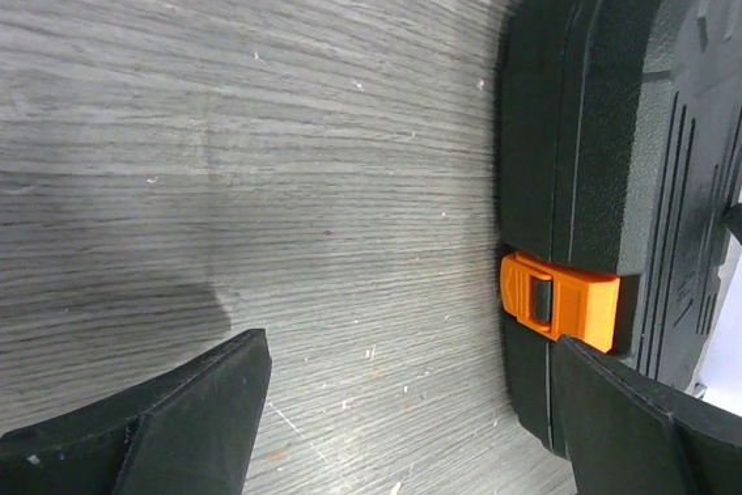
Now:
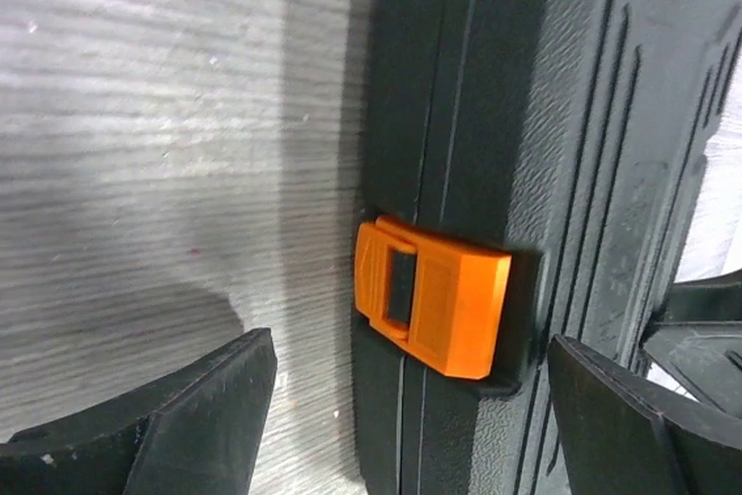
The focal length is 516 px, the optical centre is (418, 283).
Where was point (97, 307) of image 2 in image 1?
[259, 269]
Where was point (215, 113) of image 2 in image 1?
[355, 125]
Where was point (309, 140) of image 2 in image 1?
[413, 152]
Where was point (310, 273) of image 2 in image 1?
[402, 261]
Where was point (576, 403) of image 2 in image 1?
on the gripper
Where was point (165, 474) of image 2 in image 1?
on the gripper
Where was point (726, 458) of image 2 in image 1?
on the gripper
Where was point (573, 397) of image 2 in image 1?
on the gripper
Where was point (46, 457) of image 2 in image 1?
on the gripper
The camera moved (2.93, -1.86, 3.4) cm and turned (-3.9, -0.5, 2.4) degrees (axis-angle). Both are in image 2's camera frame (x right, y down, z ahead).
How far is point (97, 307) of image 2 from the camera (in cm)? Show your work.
Same point in image 1: (259, 269)
Lens distortion: small
Corrected for the turn = (259, 269) rotated by (3.9, 0.5, -2.4) degrees = (262, 240)
Disparity in x = 262 - 97 = 165 px
Pixels from centre = 262 - 418 = -156 px
Depth = (focal length · move right - pixels from centre · move ahead) / disparity = (516 · 2.93 - (-156) · 3.4) / 165 = (1511.88 - (-530.4)) / 165 = 2042.28 / 165 = 12.4 cm
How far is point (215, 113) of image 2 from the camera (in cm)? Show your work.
Same point in image 1: (355, 125)
Lens distortion: small
Corrected for the turn = (355, 125) rotated by (3.9, 0.5, -2.4) degrees = (351, 89)
Disparity in x = 351 - 215 = 136 px
Pixels from centre = 351 - 418 = -67 px
Depth = (focal length · move right - pixels from centre · move ahead) / disparity = (516 · 2.93 - (-67) · 3.4) / 136 = (1511.88 - (-227.8)) / 136 = 1739.68 / 136 = 12.8 cm
